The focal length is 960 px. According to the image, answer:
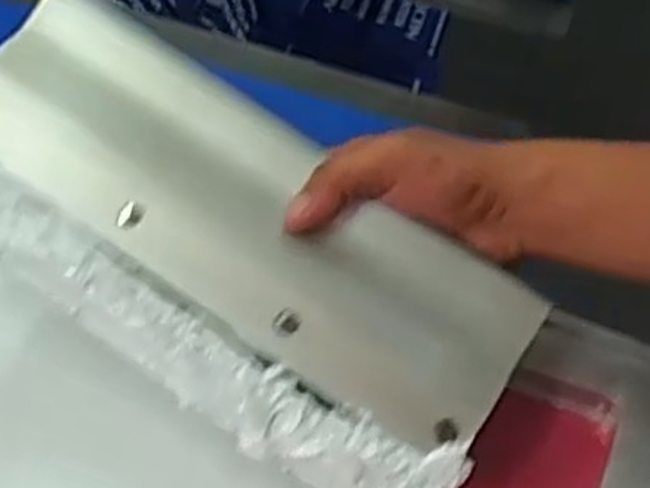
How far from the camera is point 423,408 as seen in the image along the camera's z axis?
467 mm

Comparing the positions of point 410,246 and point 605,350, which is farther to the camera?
point 605,350

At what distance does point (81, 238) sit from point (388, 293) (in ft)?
0.506

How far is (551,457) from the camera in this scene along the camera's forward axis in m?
0.532

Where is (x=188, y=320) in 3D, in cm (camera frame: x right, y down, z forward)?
(-6.7, 3.7, 46.7)

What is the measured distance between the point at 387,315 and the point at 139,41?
0.187 m

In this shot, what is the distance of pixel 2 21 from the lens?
0.751 meters

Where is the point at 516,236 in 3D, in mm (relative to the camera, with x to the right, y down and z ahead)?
(97, -4, 494)

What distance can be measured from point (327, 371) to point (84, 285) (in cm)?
12.5

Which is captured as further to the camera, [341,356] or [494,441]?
[494,441]

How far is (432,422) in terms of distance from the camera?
1.525ft

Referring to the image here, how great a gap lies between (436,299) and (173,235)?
135mm

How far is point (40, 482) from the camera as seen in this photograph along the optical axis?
510mm

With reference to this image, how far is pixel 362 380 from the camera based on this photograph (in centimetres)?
46.9

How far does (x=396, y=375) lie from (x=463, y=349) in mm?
36

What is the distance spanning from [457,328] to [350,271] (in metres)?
0.060

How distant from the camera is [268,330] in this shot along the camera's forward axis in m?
0.470

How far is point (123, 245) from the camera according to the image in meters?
0.471

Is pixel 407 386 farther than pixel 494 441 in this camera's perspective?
No

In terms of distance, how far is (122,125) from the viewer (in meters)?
0.478

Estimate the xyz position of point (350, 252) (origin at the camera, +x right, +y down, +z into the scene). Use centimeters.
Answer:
(1.3, 0.4, 48.2)
